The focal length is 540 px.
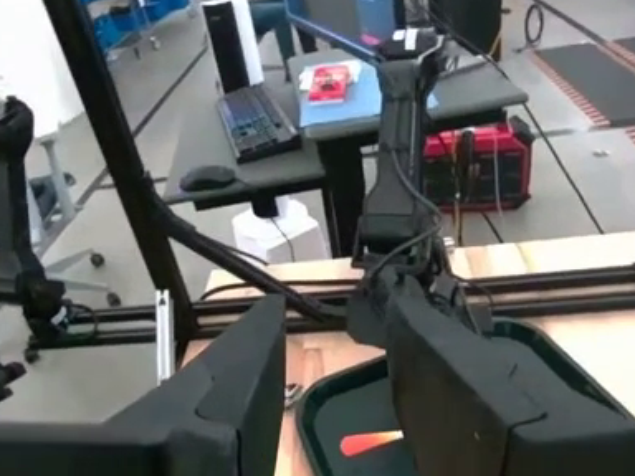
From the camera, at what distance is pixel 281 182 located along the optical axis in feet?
3.84

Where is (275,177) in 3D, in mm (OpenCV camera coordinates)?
(-95, -134, 1180)

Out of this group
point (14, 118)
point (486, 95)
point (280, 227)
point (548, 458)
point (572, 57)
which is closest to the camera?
point (548, 458)

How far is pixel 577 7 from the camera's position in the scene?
4.76 meters

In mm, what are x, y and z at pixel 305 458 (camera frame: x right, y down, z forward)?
(-16, 269, 657)

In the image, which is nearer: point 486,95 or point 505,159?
point 486,95

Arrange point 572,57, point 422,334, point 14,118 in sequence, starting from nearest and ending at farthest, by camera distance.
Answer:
point 422,334, point 14,118, point 572,57

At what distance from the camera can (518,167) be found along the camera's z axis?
2.37m

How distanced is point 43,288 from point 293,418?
46.0 cm

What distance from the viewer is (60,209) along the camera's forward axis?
2208mm

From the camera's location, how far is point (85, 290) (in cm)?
240.5

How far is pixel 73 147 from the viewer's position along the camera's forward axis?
12.662 feet

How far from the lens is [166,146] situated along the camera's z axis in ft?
11.12

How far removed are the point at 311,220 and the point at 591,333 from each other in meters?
1.47

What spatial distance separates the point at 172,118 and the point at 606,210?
9.228 ft

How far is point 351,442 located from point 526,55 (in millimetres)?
4180

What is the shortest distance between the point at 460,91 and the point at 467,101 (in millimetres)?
51

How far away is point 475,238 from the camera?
2.35 meters

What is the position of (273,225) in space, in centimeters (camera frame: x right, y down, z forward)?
(-18.0, -5.2, 215.7)

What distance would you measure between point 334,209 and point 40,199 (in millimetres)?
1449

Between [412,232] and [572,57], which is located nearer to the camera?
[412,232]

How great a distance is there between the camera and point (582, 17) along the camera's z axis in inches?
181.01

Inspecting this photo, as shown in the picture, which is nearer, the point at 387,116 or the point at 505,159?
the point at 387,116
